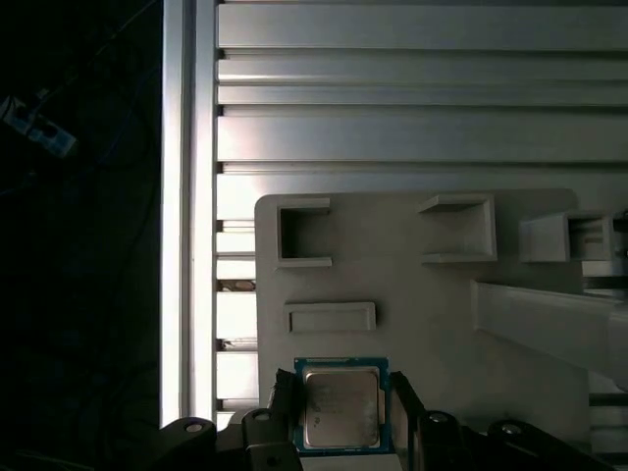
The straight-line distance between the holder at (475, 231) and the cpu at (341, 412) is 14.2 cm.
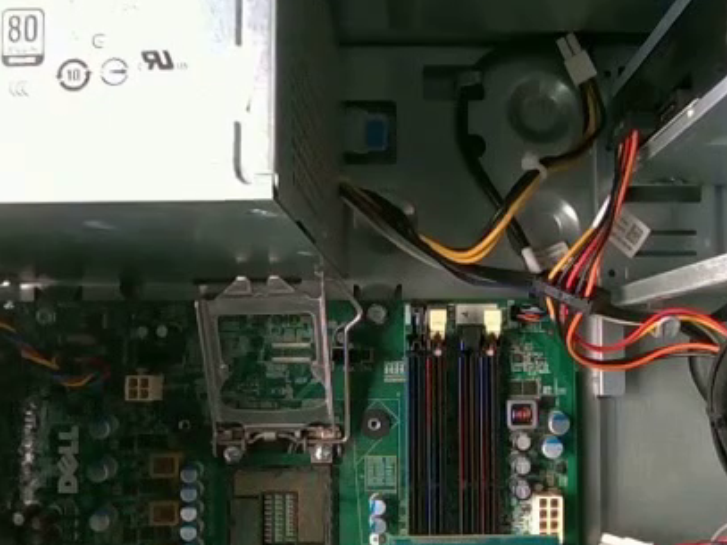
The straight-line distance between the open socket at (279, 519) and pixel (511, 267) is 13.7 cm.
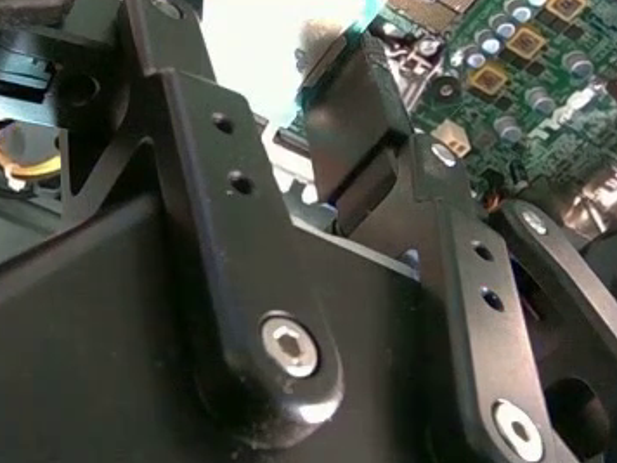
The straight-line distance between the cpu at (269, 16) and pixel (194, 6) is 2.6 cm.
